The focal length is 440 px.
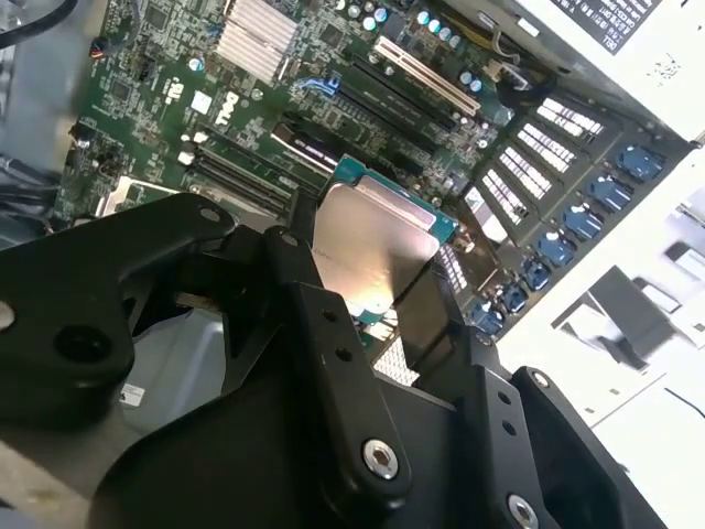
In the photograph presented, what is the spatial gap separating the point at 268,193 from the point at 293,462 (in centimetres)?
30.9

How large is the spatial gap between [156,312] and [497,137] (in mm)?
310

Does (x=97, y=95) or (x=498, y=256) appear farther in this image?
(x=97, y=95)

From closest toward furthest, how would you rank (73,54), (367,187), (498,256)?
(367,187), (498,256), (73,54)

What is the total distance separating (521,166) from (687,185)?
0.114 m

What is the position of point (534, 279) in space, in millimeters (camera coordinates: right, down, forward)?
(110, 9, 261)

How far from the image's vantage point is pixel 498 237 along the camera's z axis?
29.1 centimetres

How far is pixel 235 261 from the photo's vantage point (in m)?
0.102

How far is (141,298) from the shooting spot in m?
0.086

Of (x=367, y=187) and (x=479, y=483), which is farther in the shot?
(x=367, y=187)

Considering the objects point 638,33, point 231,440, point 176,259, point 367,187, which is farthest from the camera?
point 638,33

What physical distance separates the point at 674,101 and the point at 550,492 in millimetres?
175

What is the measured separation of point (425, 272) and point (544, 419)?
0.062 meters

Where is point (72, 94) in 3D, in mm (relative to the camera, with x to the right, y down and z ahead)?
(-215, -131, 332)

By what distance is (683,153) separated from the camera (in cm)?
19.5

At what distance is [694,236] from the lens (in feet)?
1.333

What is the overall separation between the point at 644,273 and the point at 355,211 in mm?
412

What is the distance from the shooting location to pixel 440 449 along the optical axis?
79 mm

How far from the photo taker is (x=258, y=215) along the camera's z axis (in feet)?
1.213

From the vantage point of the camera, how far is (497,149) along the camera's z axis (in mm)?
344

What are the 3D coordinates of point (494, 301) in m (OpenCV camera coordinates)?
(0.092, 0.024, 0.280)

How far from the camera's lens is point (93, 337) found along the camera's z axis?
6.4 cm

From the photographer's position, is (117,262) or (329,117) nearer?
(117,262)
